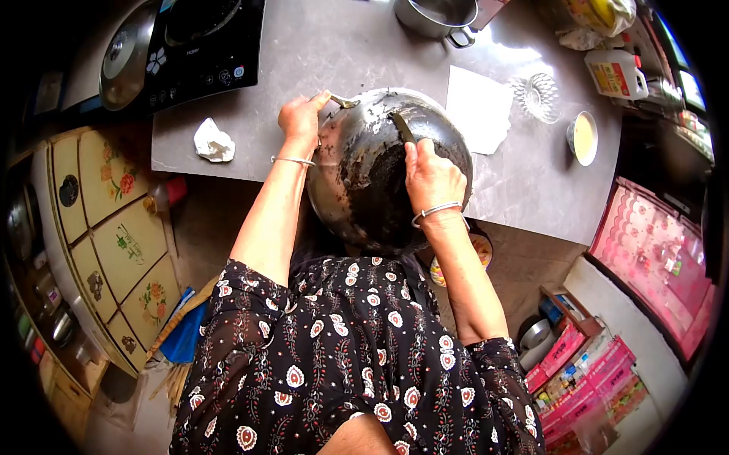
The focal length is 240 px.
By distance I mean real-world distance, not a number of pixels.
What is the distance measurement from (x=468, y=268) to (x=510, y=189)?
34.7 centimetres

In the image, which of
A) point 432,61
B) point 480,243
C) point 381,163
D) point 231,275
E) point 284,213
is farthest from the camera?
point 480,243

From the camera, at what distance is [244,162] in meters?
0.41

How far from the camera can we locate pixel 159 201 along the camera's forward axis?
0.78m

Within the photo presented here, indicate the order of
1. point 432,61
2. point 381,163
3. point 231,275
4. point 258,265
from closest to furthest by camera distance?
point 231,275 → point 258,265 → point 381,163 → point 432,61

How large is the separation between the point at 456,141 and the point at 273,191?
28.5cm

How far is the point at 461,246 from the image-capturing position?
0.28 metres

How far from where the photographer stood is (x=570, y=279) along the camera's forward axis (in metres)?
1.81

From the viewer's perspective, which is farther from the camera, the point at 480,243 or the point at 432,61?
the point at 480,243

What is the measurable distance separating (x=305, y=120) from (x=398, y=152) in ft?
0.47

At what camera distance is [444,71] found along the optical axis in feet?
1.22

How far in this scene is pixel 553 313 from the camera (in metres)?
1.69

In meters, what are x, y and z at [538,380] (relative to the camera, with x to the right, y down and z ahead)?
(1.660, 1.465, 1.381)

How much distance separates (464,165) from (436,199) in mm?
133

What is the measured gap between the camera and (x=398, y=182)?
33.6 centimetres

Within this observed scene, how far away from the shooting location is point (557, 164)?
0.48m

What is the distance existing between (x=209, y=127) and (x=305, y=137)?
0.23 metres

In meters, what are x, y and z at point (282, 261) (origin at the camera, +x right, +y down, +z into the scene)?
(-0.102, 0.044, 0.278)

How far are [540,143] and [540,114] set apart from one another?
0.259 ft

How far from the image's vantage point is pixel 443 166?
0.875 feet

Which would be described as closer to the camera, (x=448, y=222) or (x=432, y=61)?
(x=448, y=222)

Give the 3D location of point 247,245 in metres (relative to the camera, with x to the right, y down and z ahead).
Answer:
(-0.136, 0.023, 0.252)

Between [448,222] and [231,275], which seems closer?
[231,275]
